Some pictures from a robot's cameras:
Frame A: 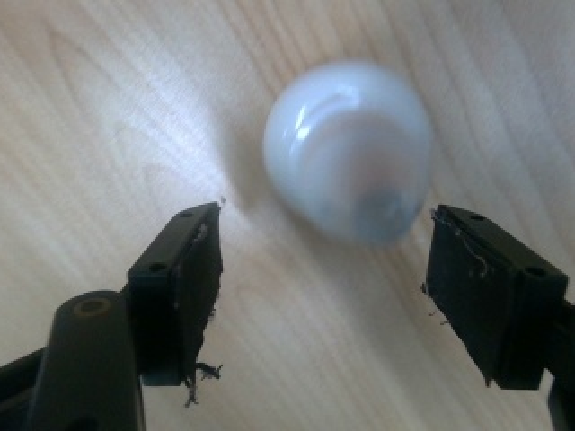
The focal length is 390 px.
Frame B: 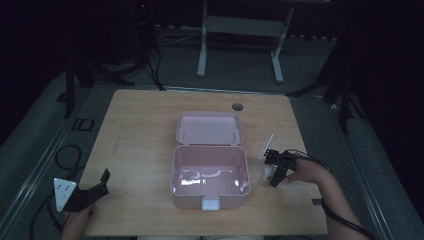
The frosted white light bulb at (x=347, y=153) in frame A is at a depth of 12.1 cm.
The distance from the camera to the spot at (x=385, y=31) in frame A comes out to 10.8 cm.
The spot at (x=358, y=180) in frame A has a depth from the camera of 12.4 cm.
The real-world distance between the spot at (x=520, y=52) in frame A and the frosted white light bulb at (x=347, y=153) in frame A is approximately 5.5 cm.
